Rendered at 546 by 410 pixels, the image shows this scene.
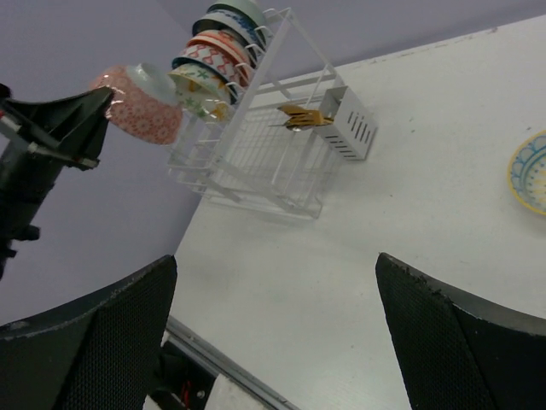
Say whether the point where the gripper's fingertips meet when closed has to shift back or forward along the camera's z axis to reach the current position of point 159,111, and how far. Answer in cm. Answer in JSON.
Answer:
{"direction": "forward", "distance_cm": 24.8}

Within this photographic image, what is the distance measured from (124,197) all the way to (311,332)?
0.59 metres

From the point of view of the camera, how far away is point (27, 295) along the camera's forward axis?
735mm

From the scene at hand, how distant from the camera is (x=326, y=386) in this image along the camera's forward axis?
486 mm

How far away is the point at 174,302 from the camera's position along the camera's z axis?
2.706ft

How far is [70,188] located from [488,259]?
834mm

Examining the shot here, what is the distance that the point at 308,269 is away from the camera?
23.65 inches

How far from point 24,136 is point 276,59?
704mm

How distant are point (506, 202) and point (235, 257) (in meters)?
0.52

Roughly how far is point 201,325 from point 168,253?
11.93 inches

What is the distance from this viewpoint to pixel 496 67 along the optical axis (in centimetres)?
53.2

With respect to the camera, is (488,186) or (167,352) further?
(167,352)

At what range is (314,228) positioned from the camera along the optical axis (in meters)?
0.63

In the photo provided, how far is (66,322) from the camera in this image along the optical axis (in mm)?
77

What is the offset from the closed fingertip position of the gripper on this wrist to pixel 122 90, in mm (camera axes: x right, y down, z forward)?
(-176, -154, 227)

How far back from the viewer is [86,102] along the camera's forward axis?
1.182 ft

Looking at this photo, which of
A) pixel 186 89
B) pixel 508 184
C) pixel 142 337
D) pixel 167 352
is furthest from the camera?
pixel 167 352

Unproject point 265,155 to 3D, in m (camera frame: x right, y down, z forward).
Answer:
(-0.035, -0.139, 0.844)

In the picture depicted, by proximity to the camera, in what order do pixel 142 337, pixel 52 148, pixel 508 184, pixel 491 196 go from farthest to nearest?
pixel 491 196 > pixel 508 184 > pixel 52 148 > pixel 142 337

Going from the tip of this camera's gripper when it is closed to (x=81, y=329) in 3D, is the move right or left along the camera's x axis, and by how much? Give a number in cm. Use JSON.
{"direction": "left", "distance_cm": 4.4}

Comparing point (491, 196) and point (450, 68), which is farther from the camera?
point (450, 68)

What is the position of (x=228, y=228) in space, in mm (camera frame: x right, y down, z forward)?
(-124, 43, 813)

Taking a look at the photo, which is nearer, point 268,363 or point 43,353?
point 43,353

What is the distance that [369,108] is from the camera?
0.68 meters

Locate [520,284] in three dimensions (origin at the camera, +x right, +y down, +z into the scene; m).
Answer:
(0.282, 0.086, 0.388)

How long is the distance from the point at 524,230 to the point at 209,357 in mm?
571

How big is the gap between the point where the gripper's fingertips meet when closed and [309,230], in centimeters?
49.5
